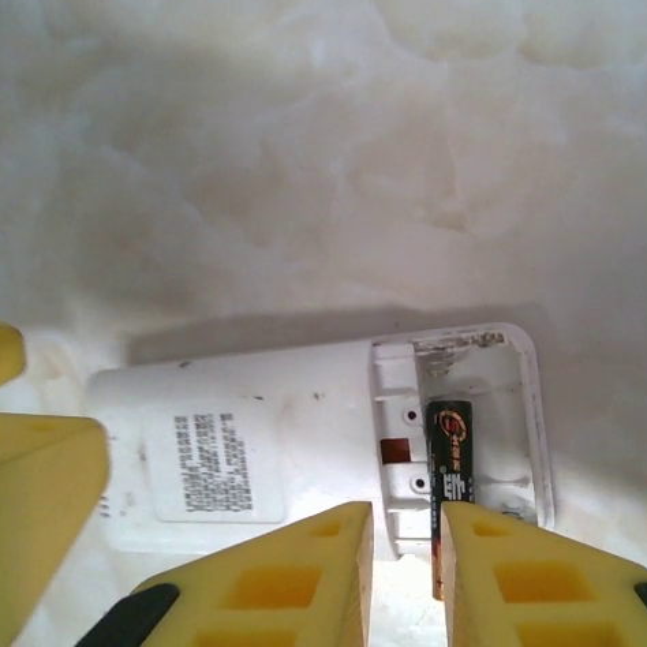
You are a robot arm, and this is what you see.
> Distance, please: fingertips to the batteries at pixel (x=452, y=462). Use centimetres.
About 2.8 cm.
